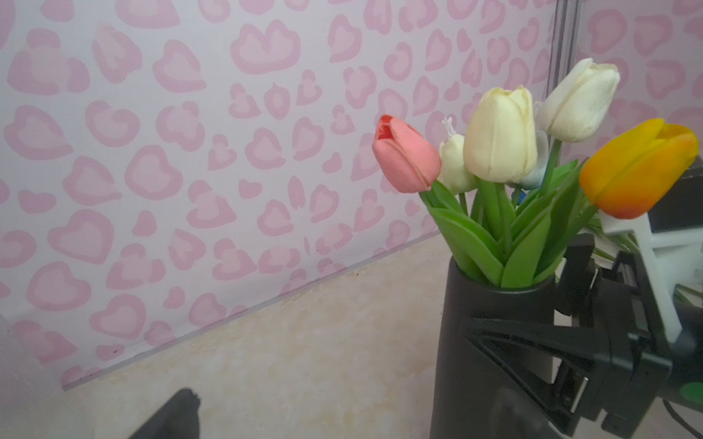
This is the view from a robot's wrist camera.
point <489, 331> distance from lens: 8.8 in.
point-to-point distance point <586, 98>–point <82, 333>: 25.4 in.
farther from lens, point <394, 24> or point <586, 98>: Point <394, 24>.
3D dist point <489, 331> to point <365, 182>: 17.1 in.
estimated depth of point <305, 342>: 19.9 in.
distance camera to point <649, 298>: 8.2 in.
